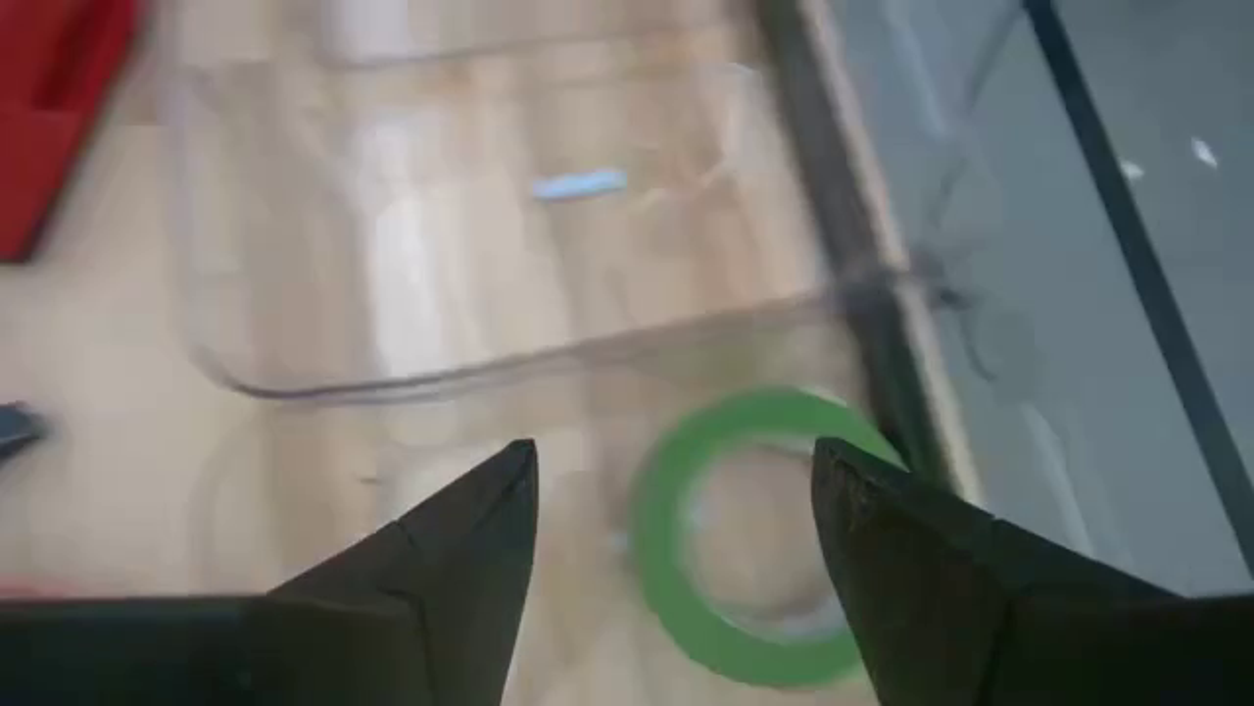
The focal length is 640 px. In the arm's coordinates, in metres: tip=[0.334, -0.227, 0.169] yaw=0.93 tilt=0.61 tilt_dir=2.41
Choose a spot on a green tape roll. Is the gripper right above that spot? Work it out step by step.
Green tape roll: pixel (769, 659)
Going straight down, the gripper lands at: (619, 497)
Error right in the image: about 0.060 m
Error up in the image: about -0.064 m
Image right, in the arm's axes = (cos(yaw), sin(yaw)) = (cos(0.93), sin(0.93)) = (0.598, 0.802)
Image up, in the arm's axes = (-sin(yaw), cos(yaw)) = (-0.802, 0.598)
Move = error right * image right + error up * image up = 0.060 * (0.598, 0.802) + (-0.064) * (-0.802, 0.598) = (0.087, 0.010) m
New position = tip + move = (0.334, -0.227) + (0.087, 0.010) = (0.421, -0.217) m
Length of the move = sqrt(0.087^2 + 0.010^2) = 0.088 m
Lined up (within 0.02 m)? 0.088 >= 0.02, so no
